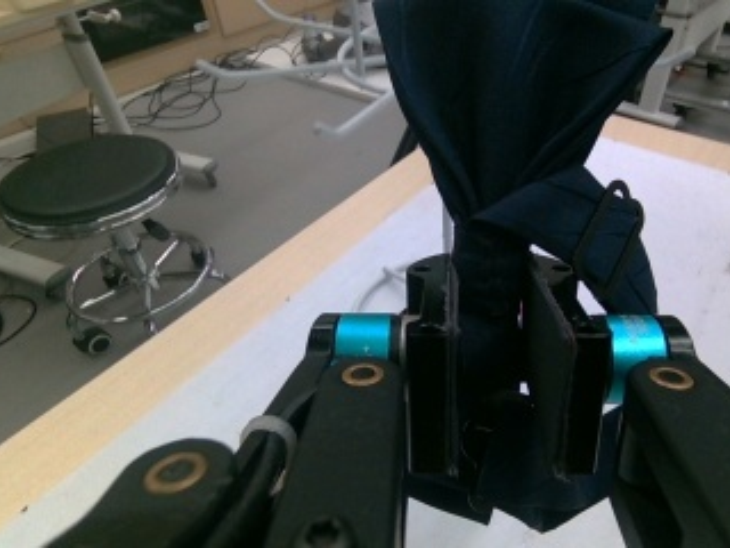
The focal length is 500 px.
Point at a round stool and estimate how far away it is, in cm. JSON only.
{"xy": [90, 188], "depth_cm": 91.7}
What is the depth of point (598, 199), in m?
0.097
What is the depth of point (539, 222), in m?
0.095
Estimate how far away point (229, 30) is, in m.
2.515
